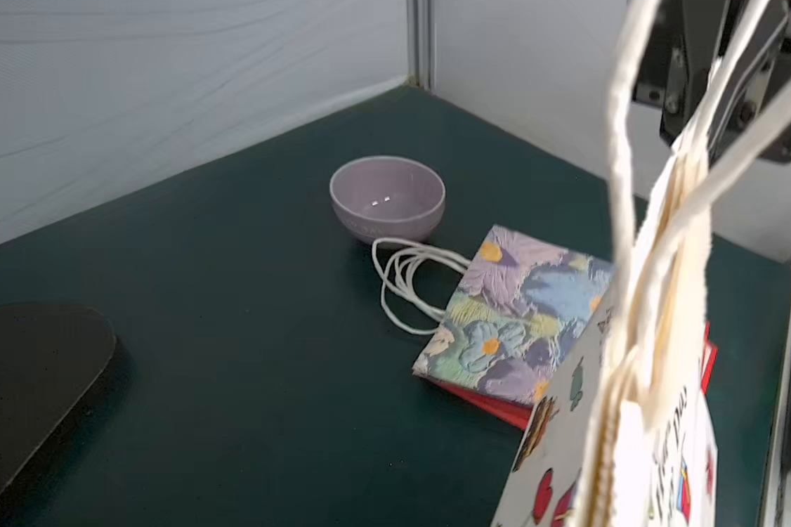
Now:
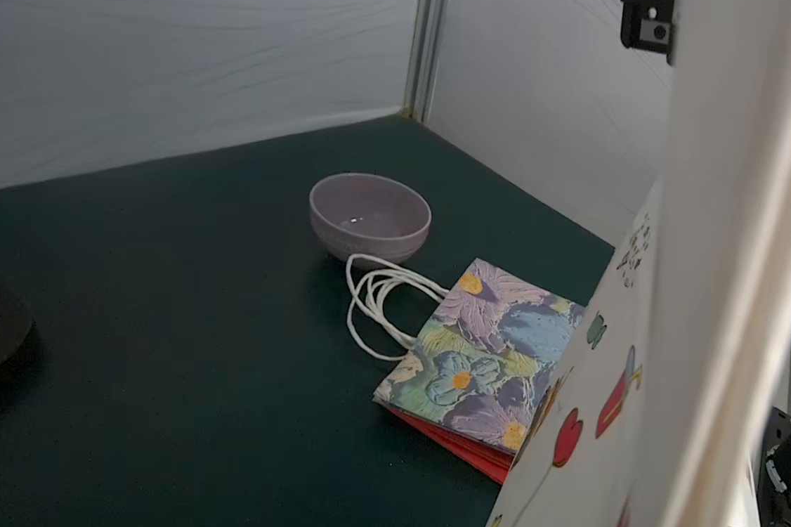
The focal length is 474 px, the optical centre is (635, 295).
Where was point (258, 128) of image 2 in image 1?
[275, 122]
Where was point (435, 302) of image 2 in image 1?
[459, 274]
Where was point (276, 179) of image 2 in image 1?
[299, 172]
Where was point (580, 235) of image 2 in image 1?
[596, 185]
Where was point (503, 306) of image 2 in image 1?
[523, 270]
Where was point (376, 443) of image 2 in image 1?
[422, 411]
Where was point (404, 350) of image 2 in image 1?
[436, 324]
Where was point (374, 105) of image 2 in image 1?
[380, 78]
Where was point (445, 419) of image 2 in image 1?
[479, 385]
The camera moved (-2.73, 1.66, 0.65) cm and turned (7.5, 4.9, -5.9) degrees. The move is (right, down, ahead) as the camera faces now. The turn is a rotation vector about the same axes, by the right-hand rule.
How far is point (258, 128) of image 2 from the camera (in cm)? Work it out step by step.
Same point in image 1: (275, 122)
Lens distortion: small, but non-square pixels can throw off triangulation
Estimated depth: about 61.0 cm
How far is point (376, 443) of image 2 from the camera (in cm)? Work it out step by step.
Same point in image 1: (422, 411)
Lens distortion: small, but non-square pixels can throw off triangulation
Estimated depth: about 38.4 cm
